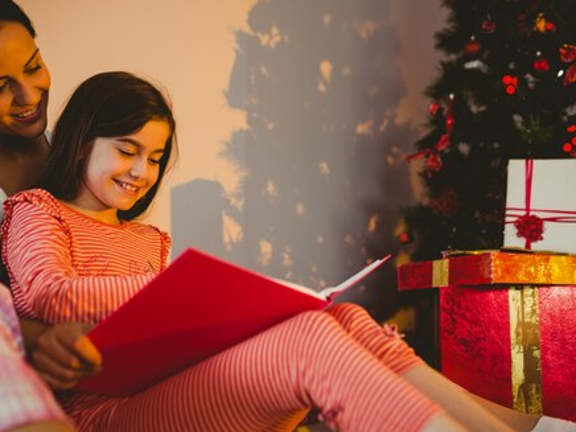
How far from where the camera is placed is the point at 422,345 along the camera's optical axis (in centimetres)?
209

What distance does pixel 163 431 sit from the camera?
68cm

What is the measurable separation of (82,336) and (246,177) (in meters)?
1.29

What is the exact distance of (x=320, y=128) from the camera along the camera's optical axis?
6.92 ft

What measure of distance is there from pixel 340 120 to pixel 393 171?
0.28m

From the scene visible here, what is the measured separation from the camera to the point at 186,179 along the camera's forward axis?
5.75 feet

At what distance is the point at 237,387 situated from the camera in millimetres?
667

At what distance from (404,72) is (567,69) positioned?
0.72m

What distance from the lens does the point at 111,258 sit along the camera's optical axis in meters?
1.06

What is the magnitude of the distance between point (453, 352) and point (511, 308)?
15cm

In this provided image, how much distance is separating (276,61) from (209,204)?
504 mm

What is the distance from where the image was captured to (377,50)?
2.29 meters

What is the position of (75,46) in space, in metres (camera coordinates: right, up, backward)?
(-0.47, 0.38, -1.48)

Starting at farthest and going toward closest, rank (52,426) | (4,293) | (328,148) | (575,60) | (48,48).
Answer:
(328,148)
(575,60)
(48,48)
(4,293)
(52,426)

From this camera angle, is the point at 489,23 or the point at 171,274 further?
the point at 489,23

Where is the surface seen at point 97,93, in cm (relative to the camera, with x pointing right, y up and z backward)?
(-32, 20, -111)

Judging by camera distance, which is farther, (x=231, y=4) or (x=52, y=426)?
(x=231, y=4)

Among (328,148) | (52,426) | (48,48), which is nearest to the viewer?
(52,426)

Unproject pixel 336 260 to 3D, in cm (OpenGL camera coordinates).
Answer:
(15, -14, -212)

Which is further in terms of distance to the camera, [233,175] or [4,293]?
[233,175]

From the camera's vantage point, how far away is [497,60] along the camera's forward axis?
1.80 m

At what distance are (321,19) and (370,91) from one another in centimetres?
30

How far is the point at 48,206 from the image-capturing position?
965 millimetres
